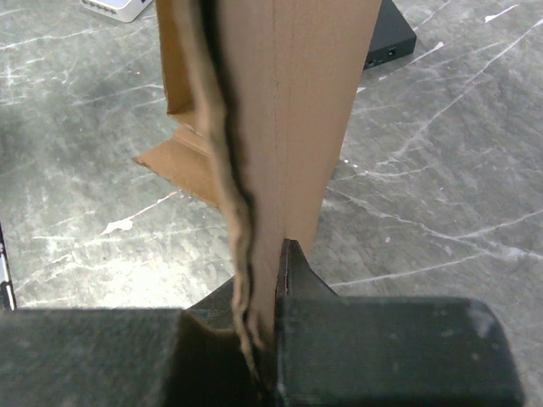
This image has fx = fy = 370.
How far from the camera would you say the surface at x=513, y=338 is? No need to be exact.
approximately 11 inches
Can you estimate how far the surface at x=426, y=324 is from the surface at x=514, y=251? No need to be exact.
approximately 14 inches
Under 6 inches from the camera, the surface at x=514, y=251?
no
